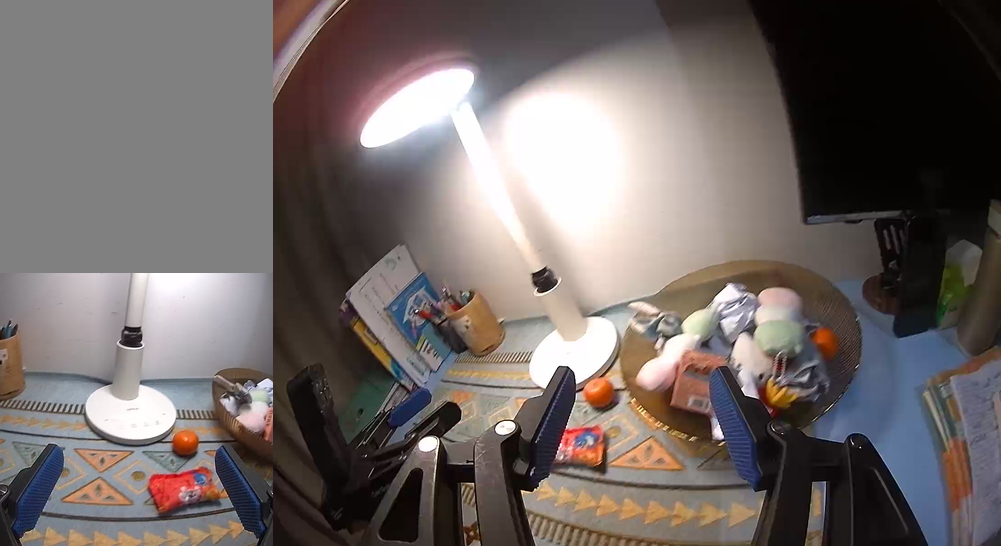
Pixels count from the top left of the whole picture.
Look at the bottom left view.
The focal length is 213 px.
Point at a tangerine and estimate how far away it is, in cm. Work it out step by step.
Location: (185, 442)
Opposite edges: (185, 429), (185, 457)
Apparent span = 457 - 429 = 28 px
Real span: about 4.2 cm
Distance from the camera = focal length * real span / apparent span = 213 * 4.2 / 28 = 31.9 cm
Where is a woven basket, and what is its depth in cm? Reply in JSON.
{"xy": [260, 444], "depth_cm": 25.3}
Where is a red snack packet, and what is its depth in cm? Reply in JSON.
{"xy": [182, 488], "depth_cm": 23.2}
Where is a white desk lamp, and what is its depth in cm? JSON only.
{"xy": [131, 413], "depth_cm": 35.6}
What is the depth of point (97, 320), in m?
0.393
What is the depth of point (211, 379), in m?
0.475
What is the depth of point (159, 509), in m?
0.215
